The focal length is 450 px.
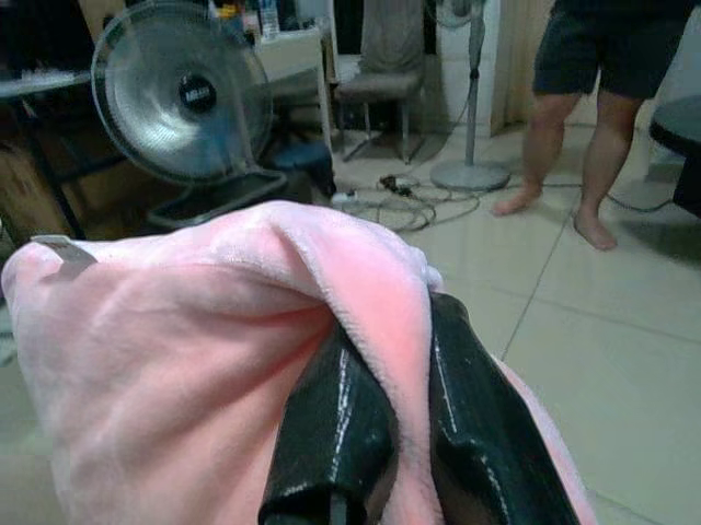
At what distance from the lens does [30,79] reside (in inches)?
41.89

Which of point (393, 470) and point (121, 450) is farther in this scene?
point (121, 450)

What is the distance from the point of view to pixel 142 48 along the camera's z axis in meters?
1.019

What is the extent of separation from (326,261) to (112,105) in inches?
44.22

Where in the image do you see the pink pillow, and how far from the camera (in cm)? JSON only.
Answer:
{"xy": [196, 361], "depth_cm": 10.9}

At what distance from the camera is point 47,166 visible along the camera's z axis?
1.035m

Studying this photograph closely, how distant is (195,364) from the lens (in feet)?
0.357

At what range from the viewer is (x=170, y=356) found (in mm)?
114

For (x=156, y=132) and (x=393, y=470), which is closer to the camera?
(x=393, y=470)

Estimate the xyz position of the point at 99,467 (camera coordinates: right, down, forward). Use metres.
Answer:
(-0.071, 0.057, 0.123)

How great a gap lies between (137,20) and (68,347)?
3.674 ft

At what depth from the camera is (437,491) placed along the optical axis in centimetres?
6.1

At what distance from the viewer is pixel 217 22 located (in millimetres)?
1104

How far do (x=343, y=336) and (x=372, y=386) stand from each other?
0.033 ft

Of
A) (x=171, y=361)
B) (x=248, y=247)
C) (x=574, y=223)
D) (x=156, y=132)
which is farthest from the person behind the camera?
(x=574, y=223)

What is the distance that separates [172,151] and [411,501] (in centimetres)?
115.2

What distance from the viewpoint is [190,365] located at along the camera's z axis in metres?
0.109

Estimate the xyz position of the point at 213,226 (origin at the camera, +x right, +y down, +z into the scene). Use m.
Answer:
(-0.039, -0.010, 0.122)
